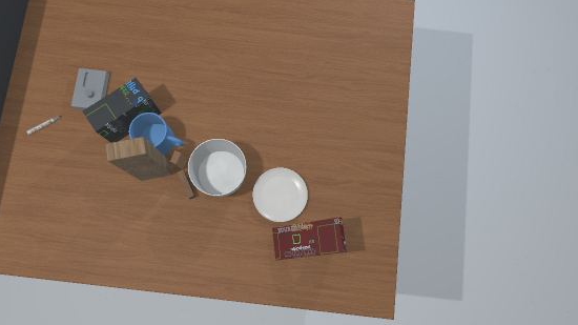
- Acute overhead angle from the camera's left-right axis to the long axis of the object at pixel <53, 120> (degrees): 30°
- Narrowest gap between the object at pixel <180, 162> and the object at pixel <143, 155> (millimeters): 13 mm
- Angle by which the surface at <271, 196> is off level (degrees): 0°
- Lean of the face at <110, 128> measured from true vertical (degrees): 1°
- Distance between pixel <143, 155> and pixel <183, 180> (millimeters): 195 mm
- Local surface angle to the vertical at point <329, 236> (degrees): 55°
